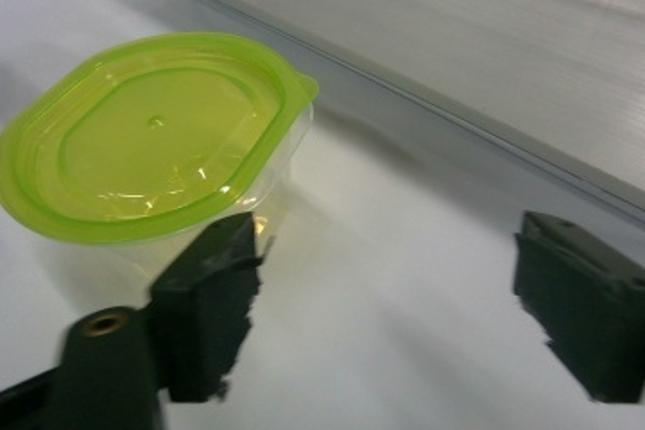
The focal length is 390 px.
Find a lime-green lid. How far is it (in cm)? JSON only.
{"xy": [137, 149], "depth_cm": 13.7}
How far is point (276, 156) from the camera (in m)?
0.13
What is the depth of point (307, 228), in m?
0.18
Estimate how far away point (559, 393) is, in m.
0.14
